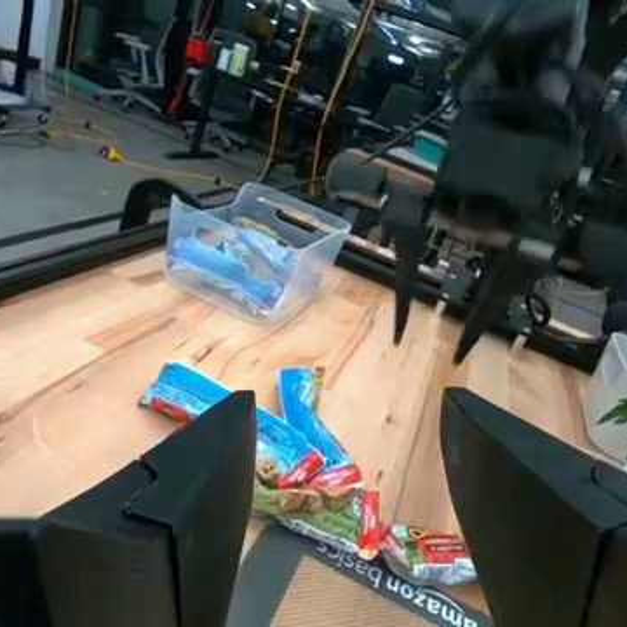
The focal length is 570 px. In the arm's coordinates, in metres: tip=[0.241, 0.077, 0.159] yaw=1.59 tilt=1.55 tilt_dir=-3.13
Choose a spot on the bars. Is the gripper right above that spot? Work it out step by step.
Bars: at (302, 457)
Where the gripper would land: below the picture
Gap right in the picture ≈ 0.035 m
Gap up in the picture ≈ 0.193 m
Picture right, in the arm's axes = (cos(yaw), sin(yaw)) = (cos(1.59), sin(1.59)) = (-0.019, 1.000)
Picture up, in the arm's axes = (-sin(yaw), cos(yaw)) = (-1.000, -0.019)
Move = gap right × picture right + gap up × picture up = 0.035 × (-0.019, 1.000) + 0.193 × (-1.000, -0.019) = (-0.194, 0.031) m
New position = tip + move = (0.241, 0.077) + (-0.194, 0.031) = (0.047, 0.108) m
Length of the move = √((-0.194)² + 0.031²) = 0.196 m
Lined up (within 0.02 m)? 0.196 ≥ 0.02, so no
